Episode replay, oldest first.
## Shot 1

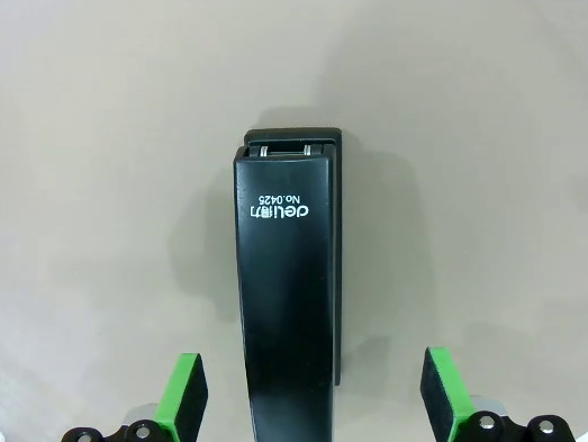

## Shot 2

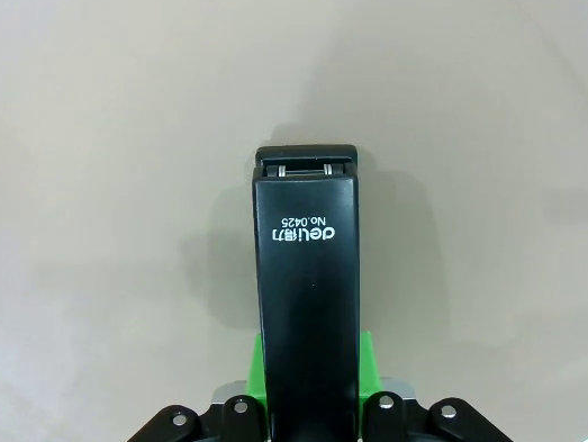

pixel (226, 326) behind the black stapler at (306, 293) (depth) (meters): 0.067
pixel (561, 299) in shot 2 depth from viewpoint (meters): 0.153
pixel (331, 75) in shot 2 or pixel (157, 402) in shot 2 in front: pixel (331, 75) in shot 2
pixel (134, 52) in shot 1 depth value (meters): 0.130
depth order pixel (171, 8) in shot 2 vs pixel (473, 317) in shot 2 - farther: pixel (473, 317) in shot 2
